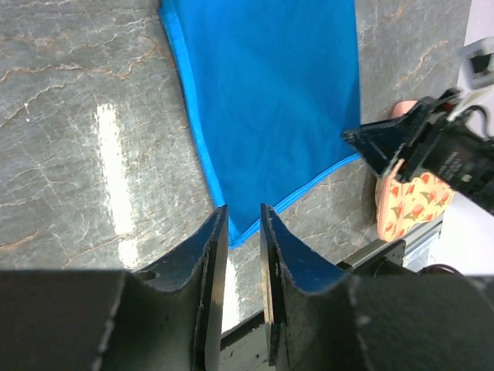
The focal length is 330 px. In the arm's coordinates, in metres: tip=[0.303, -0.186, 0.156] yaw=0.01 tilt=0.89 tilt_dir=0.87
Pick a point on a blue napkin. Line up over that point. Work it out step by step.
Blue napkin: at (263, 39)
Going straight down, the gripper lands at: (127, 159)
Offset right in the picture ≈ 0.140 m
Offset up in the picture ≈ 0.101 m
Picture right, in the arm's axes = (cos(yaw), sin(yaw)) = (cos(0.01), sin(0.01)) = (1.000, 0.010)
Picture up, in the arm's axes = (-sin(yaw), cos(yaw)) = (-0.010, 1.000)
Move = offset right × picture right + offset up × picture up = 0.140 × (1.000, 0.010) + 0.101 × (-0.010, 1.000) = (0.139, 0.102) m
Goal = tip + move = (0.303, -0.186) + (0.139, 0.102) = (0.442, -0.084) m
Distance to move = √(0.139² + 0.102²) = 0.172 m
Lined up to begin with (within 0.02 m)? 0.172 ≥ 0.02, so no
